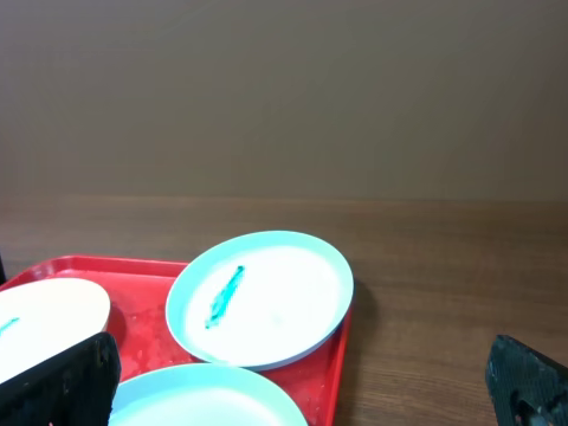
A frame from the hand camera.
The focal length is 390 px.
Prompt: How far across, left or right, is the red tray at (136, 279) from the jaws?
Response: left: 201 mm

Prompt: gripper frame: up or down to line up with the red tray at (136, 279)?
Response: down

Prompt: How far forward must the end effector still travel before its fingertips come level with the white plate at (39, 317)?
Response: 245 mm

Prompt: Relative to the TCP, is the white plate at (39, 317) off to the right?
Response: no

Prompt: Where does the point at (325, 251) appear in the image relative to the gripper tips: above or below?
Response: above

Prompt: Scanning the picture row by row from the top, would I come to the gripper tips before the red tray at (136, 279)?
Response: no

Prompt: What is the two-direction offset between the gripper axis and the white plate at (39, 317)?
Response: left: 280 mm, then down: 198 mm

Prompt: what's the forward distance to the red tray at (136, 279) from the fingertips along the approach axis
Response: 310 mm

